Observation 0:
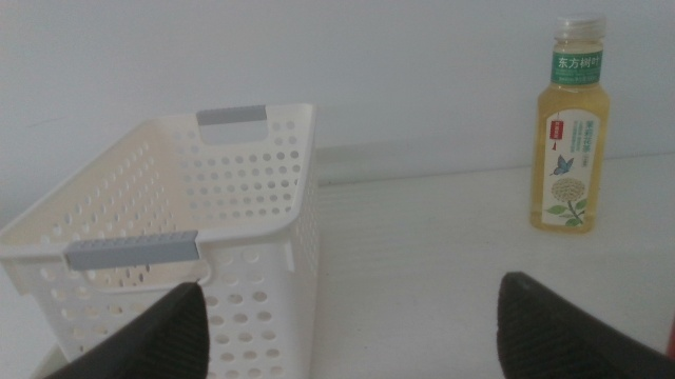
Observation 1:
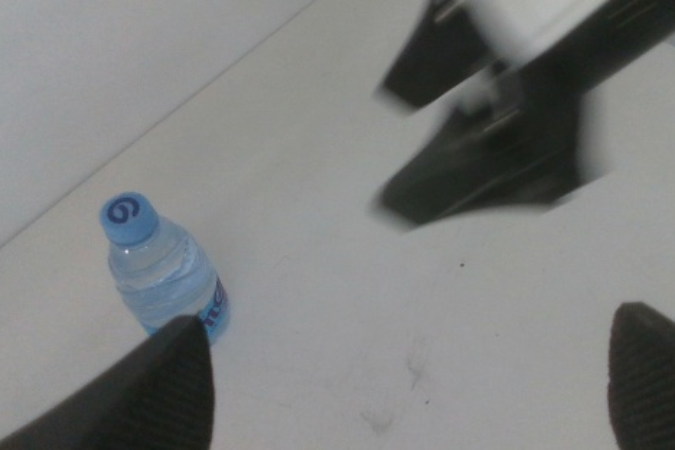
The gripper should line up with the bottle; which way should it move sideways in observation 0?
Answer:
right
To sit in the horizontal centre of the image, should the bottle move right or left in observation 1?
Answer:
right
